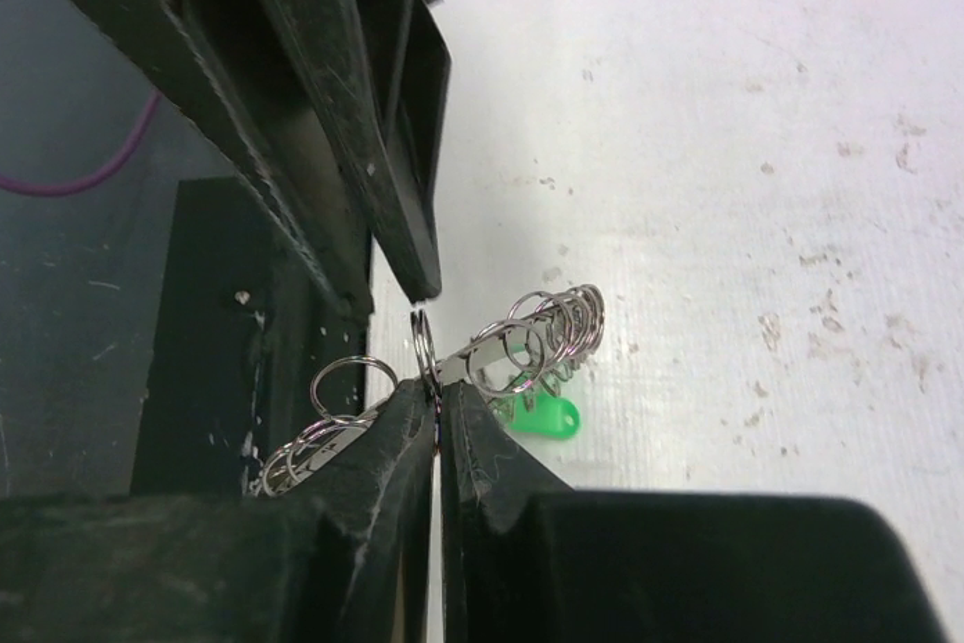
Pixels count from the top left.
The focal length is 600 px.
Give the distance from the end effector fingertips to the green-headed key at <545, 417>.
The Euclidean distance from the gripper fingertips to the green-headed key at <545, 417> is 189 millimetres.
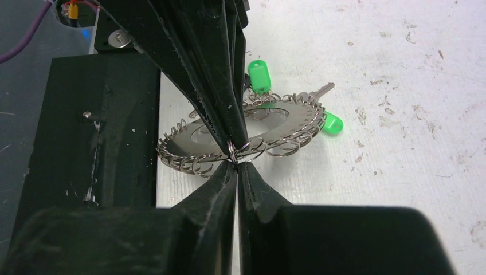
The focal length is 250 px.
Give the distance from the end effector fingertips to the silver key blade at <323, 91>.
The Euclidean distance from the gripper fingertips to the silver key blade at <323, 91> is 176 millimetres.
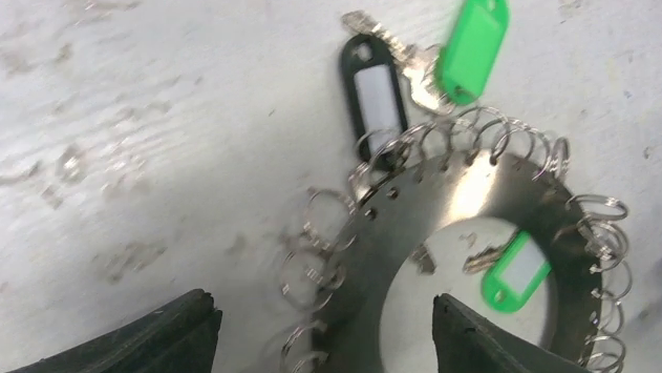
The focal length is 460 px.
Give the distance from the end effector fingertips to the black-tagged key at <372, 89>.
The Euclidean distance from the gripper fingertips to the black-tagged key at <372, 89> is 76 millimetres.
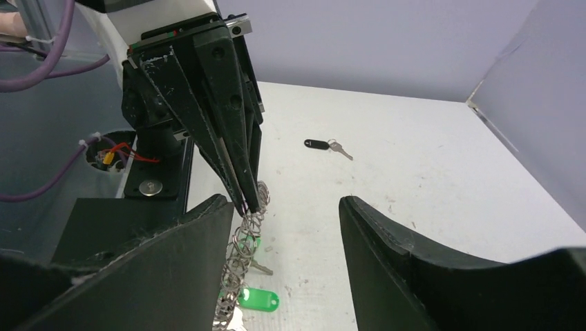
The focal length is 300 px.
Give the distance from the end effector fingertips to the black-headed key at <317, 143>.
The Euclidean distance from the gripper fingertips to the black-headed key at <317, 143> is 426 millimetres.
